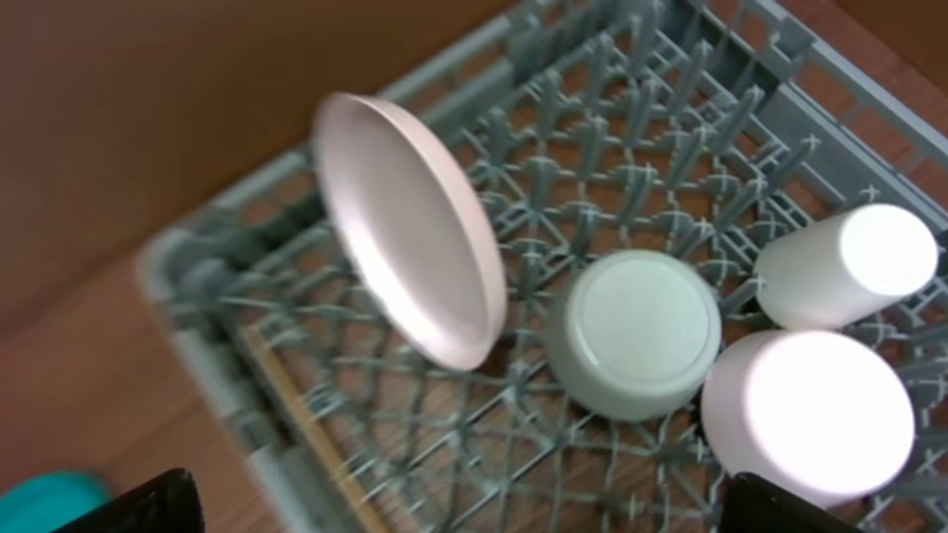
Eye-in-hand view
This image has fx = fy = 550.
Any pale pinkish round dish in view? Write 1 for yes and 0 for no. 1
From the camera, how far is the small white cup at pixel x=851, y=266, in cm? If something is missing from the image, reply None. Approx. 31.6 centimetres
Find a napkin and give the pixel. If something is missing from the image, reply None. None
